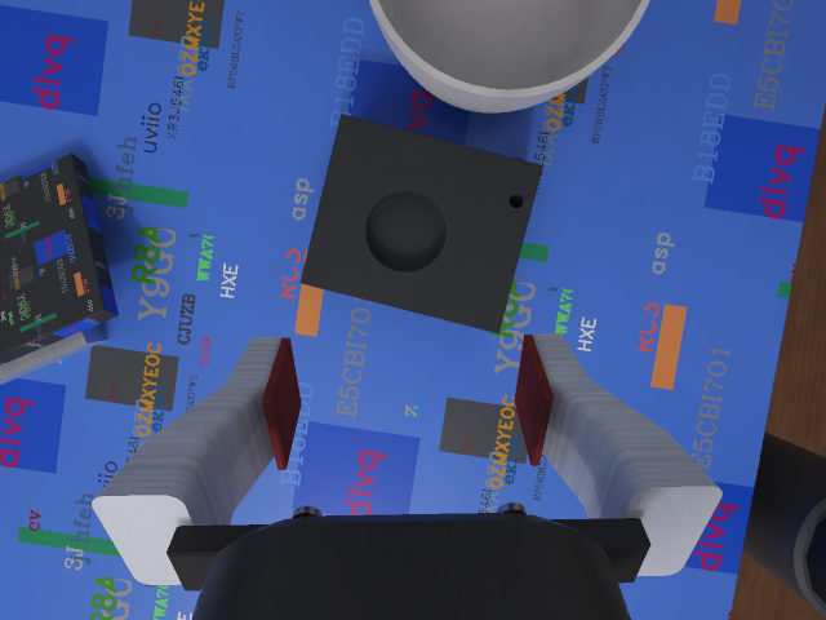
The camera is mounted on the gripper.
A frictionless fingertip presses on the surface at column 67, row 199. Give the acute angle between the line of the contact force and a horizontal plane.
~71°
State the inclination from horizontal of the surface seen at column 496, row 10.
~0°
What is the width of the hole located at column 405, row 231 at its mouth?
~4cm
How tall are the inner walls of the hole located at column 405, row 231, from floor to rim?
~1cm
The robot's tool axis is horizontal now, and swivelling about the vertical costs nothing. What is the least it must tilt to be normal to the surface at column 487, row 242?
~90°
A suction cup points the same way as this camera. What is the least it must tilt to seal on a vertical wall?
~87°
